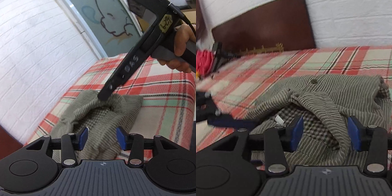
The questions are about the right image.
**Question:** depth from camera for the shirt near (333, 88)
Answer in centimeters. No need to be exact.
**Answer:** Roughly 24 cm.

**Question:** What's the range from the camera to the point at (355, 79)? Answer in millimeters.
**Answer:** Roughly 235 mm.

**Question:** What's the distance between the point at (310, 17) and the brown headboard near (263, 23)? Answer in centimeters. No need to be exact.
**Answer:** Roughly 25 cm.

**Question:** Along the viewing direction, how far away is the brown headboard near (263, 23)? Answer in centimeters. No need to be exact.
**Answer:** Roughly 75 cm.

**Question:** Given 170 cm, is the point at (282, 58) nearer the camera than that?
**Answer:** Yes.

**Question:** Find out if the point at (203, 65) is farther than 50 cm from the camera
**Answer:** Yes.

